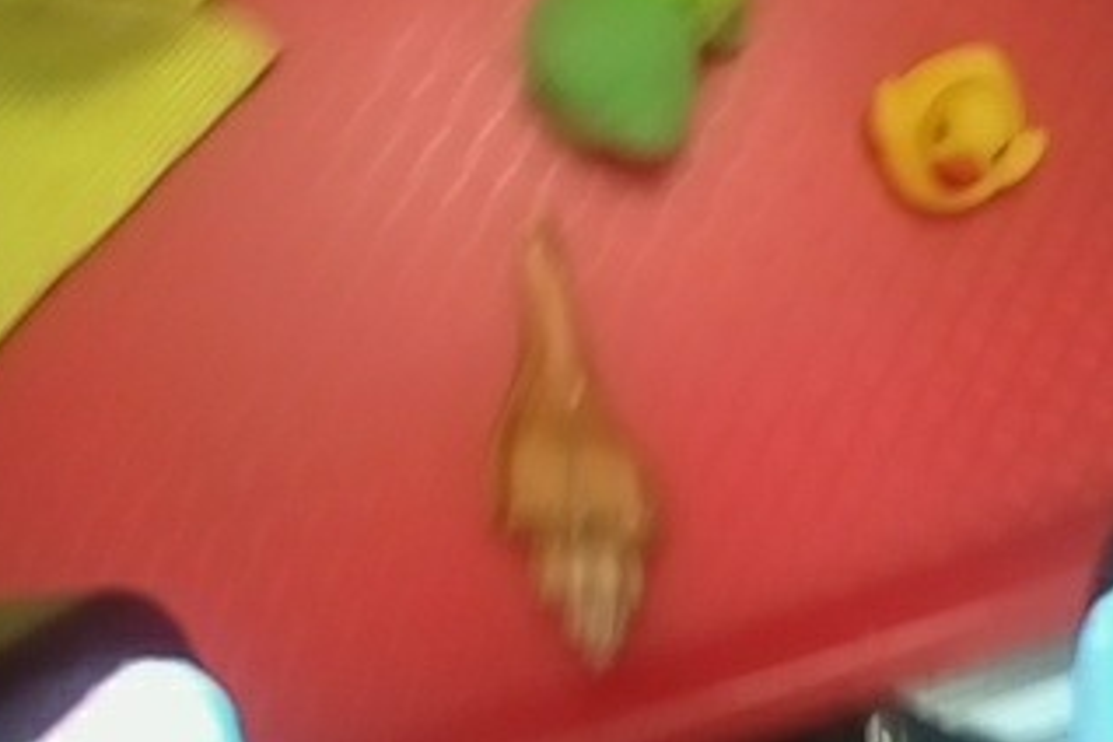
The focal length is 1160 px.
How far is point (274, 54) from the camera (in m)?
0.239
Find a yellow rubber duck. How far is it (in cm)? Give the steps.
Position in the image: (953, 138)
Endpoints: (883, 169), (1019, 98)
Size in the image = sqrt((1019 - 883)^2 + (169 - 98)^2) = 153 px
Physical size ≈ 3.1 cm
Distance = focal length * physical size / size in the image = 1160 * 3.1 / 153 = 23.5 cm
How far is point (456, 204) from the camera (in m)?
0.240
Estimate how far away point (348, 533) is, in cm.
23.3
